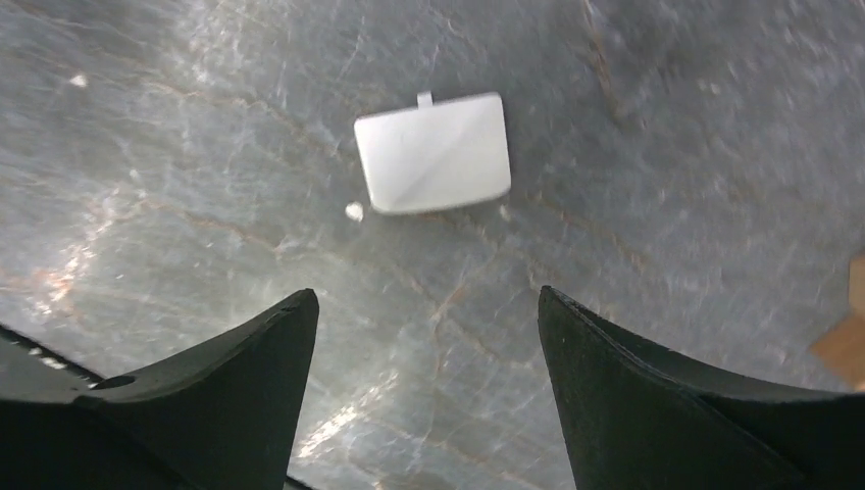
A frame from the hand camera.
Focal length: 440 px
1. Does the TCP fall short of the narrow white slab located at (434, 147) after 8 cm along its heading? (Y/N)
N
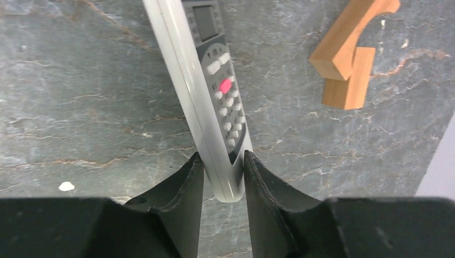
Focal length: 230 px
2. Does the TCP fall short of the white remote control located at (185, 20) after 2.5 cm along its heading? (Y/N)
N
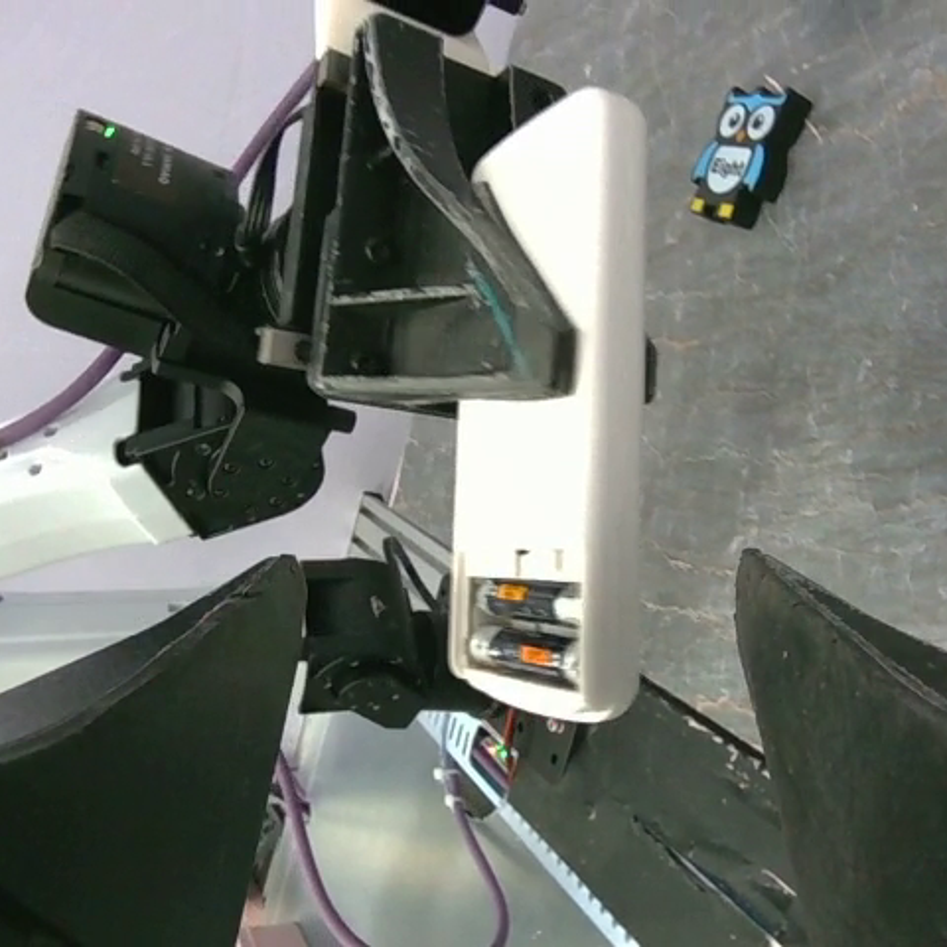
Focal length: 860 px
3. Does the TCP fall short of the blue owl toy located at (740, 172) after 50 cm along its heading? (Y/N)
N
